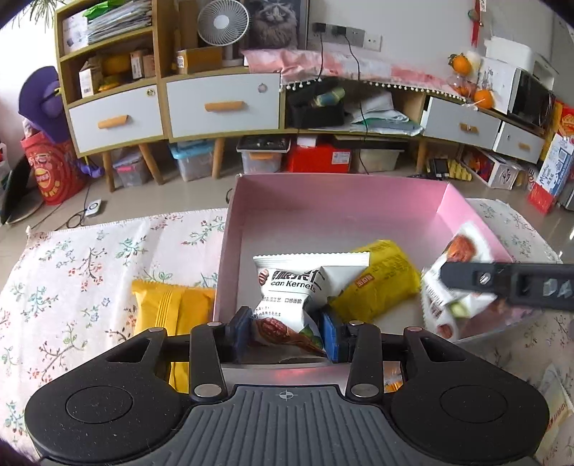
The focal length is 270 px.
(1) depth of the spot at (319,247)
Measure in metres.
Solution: Its depth is about 0.245 metres.
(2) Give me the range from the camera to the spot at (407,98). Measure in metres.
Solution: It's roughly 0.858 metres from the lens.
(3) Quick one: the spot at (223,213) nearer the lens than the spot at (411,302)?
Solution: No
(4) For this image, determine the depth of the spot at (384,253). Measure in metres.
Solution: It's roughly 0.205 metres from the lens.
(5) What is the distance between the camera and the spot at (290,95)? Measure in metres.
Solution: Depth: 0.749 metres.
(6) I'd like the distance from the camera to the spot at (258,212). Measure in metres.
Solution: 0.275 metres, roughly.
